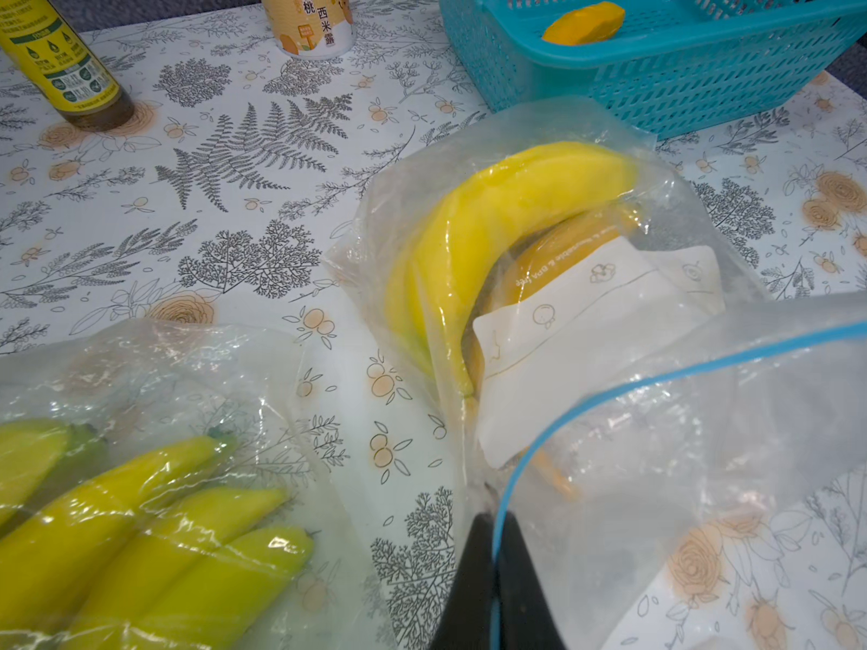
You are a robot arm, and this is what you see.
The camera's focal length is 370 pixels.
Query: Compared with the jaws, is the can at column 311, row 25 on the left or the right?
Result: Left
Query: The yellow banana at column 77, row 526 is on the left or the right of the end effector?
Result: Left
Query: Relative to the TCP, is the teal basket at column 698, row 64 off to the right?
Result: Yep
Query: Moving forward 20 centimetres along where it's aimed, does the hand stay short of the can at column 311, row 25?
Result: Yep
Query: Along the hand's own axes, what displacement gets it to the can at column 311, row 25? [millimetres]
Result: Left 152 millimetres, up 160 millimetres, forward 325 millimetres
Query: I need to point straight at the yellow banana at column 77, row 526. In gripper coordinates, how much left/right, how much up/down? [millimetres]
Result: Left 141 millimetres, down 27 millimetres
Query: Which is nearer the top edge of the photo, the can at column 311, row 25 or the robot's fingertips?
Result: The can at column 311, row 25
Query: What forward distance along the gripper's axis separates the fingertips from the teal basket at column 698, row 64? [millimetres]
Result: Around 222 millimetres
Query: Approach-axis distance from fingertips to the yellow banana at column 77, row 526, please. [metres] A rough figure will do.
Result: Around 0.02 metres
